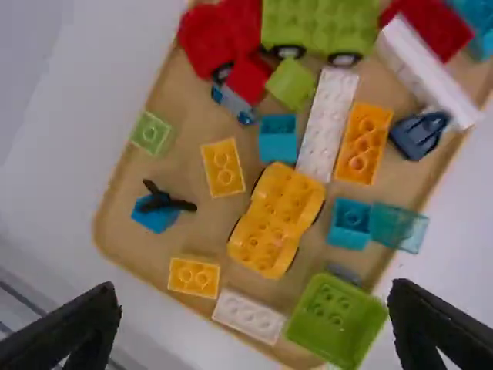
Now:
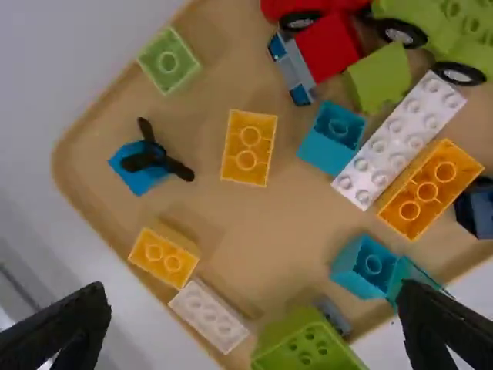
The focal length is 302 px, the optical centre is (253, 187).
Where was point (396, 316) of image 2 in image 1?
[398, 255]
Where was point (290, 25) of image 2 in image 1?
[219, 77]
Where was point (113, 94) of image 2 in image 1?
[121, 171]
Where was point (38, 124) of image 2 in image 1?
[76, 215]
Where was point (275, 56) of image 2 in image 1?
[219, 101]
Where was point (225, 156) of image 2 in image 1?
[209, 180]
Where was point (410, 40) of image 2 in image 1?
[296, 53]
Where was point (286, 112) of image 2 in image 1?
[242, 135]
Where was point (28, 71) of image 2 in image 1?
[60, 180]
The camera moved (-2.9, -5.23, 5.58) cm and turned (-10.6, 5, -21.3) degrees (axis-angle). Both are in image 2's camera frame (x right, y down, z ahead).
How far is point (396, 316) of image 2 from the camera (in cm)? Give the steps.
Same point in image 1: (398, 255)
Lens distortion: small
Without the rotation = (398, 255) rotated by (10.6, -5, 21.3) degrees = (341, 238)
Disparity in y = 238 - 316 = -78 px
Pixels from centre = 238 - 187 = 51 px
Depth = (focal length * move down - pixels from centre * move ahead) / disparity = (302 * (-5.23) - 51 * 5.58) / (-78) = (-1579.46 - 284.58) / (-78) = -1864.04 / (-78) = 23.9 cm
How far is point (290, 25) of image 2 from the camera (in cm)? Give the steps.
Same point in image 1: (219, 77)
Lens distortion: small
Without the rotation = (219, 77) rotated by (10.6, -5, 21.3) degrees = (246, -2)
Disparity in x = 246 - 290 = -44 px
Pixels from centre = 246 - 253 = -7 px
Depth = (focal length * move right - pixels from centre * move ahead) / disparity = (302 * (-2.9) - (-7) * 5.58) / (-44) = (-875.8 - (-39.06)) / (-44) = -836.74 / (-44) = 19.0 cm
